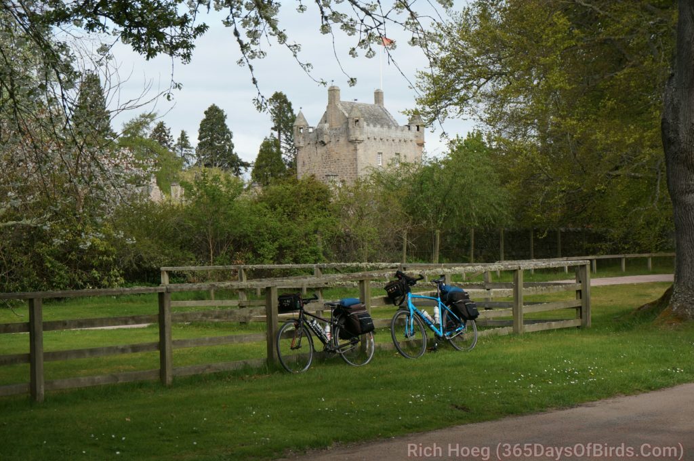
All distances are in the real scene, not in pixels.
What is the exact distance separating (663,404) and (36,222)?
13.5m

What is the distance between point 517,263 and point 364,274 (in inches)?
142

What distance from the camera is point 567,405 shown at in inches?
316

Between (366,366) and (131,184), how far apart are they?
17.8 m

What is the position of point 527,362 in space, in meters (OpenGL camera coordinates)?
(2.29, -1.67, -10.46)

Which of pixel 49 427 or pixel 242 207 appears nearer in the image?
pixel 49 427

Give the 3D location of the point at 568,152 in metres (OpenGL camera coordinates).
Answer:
(6.84, 2.41, -25.41)

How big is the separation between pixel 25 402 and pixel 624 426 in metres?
6.01

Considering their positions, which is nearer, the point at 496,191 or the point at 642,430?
the point at 642,430

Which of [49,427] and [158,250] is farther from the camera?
[158,250]

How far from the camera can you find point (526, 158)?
25422mm

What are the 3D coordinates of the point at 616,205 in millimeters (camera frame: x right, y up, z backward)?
(9452, 868, -28922)

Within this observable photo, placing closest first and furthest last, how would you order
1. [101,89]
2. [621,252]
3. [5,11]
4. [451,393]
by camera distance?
[451,393], [5,11], [101,89], [621,252]

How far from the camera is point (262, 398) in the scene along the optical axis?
8.50 m

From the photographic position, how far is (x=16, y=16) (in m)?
9.85

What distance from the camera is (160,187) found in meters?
60.6

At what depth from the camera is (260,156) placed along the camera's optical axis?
237 ft

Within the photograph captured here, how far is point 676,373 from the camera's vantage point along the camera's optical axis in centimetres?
959

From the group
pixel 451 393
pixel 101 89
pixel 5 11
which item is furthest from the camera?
pixel 101 89

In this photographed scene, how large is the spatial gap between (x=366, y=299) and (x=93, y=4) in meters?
5.27

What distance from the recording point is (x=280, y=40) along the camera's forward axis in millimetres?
9758

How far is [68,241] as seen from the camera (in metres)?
24.1

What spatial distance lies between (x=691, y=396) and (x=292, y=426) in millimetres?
4120
